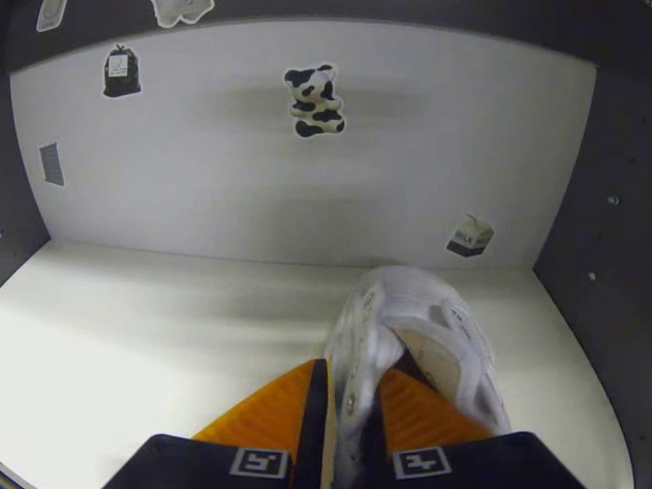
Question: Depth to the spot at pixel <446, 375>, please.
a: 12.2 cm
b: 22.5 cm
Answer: a

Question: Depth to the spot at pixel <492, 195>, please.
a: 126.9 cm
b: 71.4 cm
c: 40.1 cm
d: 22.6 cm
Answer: d

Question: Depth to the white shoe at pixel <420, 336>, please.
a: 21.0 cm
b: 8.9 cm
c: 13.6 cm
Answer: c

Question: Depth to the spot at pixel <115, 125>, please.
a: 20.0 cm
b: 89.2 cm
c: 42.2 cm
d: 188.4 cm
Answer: a

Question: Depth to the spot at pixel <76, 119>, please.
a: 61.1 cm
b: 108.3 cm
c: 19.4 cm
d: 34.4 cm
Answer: c

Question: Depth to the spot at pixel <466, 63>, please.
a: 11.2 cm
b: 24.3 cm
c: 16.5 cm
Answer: c

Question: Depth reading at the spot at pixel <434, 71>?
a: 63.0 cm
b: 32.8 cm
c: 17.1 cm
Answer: c

